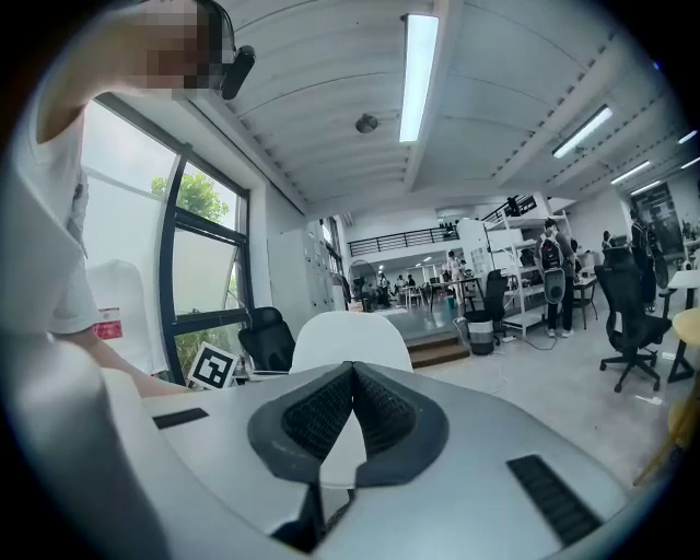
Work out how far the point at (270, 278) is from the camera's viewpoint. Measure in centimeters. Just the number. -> 160.2
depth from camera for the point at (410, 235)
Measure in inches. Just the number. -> 202.0
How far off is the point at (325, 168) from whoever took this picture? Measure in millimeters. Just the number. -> 2069
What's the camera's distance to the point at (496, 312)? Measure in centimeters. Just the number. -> 204.4
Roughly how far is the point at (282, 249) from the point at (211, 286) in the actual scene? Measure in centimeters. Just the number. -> 79.9
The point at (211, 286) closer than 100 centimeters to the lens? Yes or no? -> No
